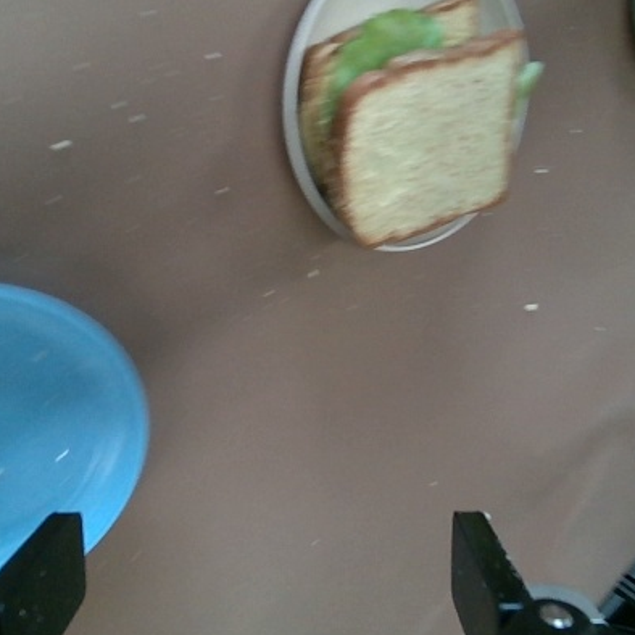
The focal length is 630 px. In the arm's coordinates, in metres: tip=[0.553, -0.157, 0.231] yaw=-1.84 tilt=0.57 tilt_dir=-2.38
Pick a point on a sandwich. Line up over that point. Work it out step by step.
Sandwich: pixel (406, 97)
Spot straight below the gripper: (91, 270)
Gap right in the image: about 0.175 m
Gap up in the image: about 0.089 m
Image right, in the arm's axes = (cos(yaw), sin(yaw)) = (cos(-1.84), sin(-1.84)) = (-0.266, -0.964)
Image up, in the arm's axes = (-sin(yaw), cos(yaw)) = (0.964, -0.266)
Move = gap right * image right + gap up * image up = 0.175 * (-0.266, -0.964) + 0.089 * (0.964, -0.266) = (0.039, -0.192) m
Target = tip + move = (0.553, -0.157) + (0.039, -0.192) = (0.592, -0.349) m
Distance to move = sqrt(0.039^2 + (-0.192)^2) = 0.196 m
Lined up to begin with (within 0.02 m)? 0.196 >= 0.02, so no
